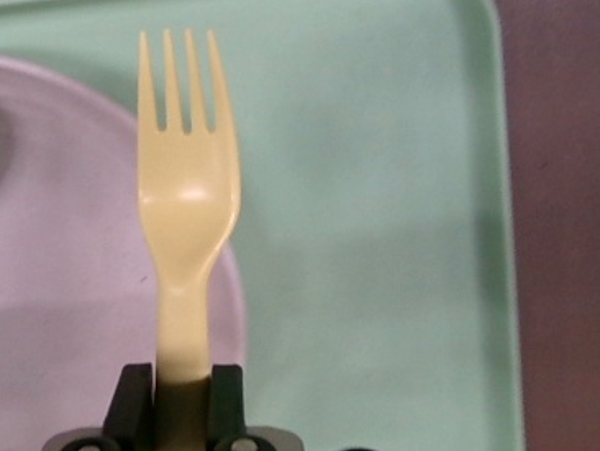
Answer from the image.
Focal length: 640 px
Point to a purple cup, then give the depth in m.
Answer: I can't find the purple cup in this picture.
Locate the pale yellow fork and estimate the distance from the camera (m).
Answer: (x=184, y=197), 0.157 metres
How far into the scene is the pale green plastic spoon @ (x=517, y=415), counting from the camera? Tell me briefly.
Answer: This image doesn't seem to have a pale green plastic spoon in it.
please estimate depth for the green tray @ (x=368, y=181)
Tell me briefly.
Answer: The camera sees the green tray @ (x=368, y=181) at a depth of 0.245 metres.
